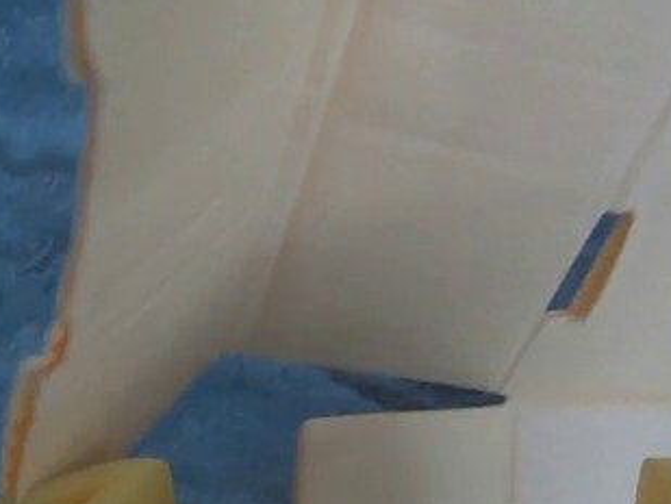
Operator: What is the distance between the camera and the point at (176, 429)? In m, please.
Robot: 0.140 metres
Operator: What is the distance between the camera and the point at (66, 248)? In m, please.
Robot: 0.144 metres
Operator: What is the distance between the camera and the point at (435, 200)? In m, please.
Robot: 0.107 metres
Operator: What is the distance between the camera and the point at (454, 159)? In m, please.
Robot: 0.103 metres
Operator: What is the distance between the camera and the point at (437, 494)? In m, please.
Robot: 0.122 metres
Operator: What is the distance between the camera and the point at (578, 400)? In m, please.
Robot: 0.139 metres
